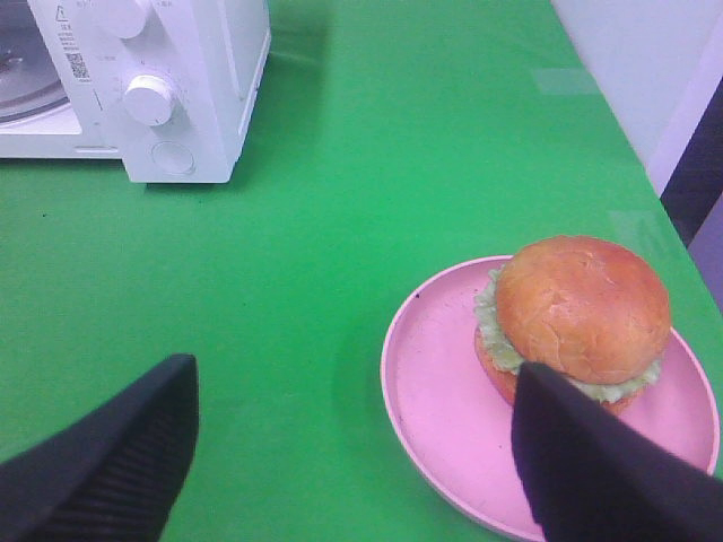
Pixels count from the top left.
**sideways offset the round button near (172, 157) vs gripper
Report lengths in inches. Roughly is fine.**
Left 6 inches.

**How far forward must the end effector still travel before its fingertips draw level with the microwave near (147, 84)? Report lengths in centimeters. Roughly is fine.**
35 centimeters.

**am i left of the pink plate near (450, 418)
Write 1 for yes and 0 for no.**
1

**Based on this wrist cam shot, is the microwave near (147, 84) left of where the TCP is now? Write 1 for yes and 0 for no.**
1

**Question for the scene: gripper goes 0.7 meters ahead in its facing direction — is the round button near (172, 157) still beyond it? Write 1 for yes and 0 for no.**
0

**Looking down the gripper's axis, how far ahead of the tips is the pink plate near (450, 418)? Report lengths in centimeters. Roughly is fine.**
21 centimeters.

